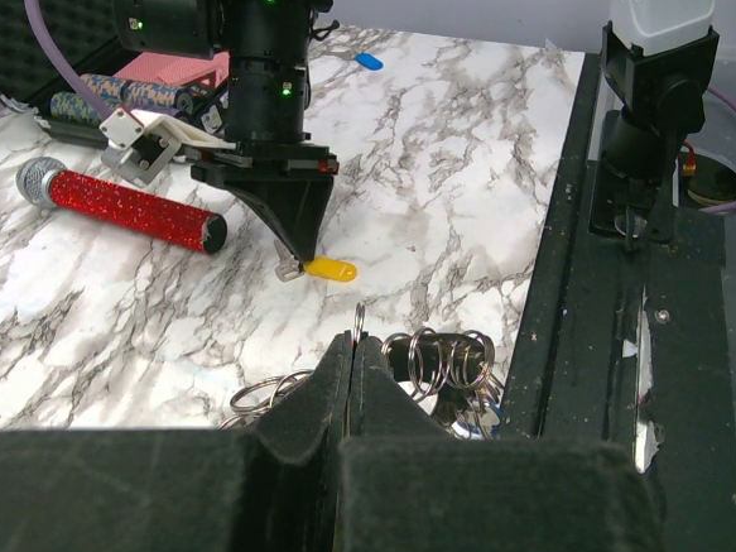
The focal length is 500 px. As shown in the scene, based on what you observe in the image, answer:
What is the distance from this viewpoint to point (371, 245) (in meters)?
0.459

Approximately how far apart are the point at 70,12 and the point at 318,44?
12.64 inches

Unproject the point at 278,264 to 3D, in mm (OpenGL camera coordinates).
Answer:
(-81, 10, -452)

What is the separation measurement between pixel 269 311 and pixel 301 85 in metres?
0.181

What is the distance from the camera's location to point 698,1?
34.7 centimetres

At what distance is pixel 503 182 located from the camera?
503mm

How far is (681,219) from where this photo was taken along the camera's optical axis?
45.0cm

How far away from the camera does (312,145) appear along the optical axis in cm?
37.4

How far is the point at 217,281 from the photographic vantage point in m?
0.445

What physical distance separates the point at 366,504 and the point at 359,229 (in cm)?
44.7

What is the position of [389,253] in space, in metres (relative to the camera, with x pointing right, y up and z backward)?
(0.020, 0.021, -0.452)

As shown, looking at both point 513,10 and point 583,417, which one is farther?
point 513,10

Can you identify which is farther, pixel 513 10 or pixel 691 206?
pixel 513 10

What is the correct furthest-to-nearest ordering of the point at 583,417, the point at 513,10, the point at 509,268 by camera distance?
the point at 513,10 → the point at 509,268 → the point at 583,417

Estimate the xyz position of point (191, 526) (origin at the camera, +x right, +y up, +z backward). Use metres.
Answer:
(-0.011, -0.016, -0.030)

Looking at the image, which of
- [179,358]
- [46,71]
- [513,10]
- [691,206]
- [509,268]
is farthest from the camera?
[513,10]

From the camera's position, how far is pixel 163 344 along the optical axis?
1.329 ft

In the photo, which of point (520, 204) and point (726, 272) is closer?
point (726, 272)

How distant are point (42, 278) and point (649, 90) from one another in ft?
1.816

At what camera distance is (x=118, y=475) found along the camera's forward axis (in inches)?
1.26

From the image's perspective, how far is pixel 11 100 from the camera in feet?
1.887

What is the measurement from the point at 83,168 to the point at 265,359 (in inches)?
14.02

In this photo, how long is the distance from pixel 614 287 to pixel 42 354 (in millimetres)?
478
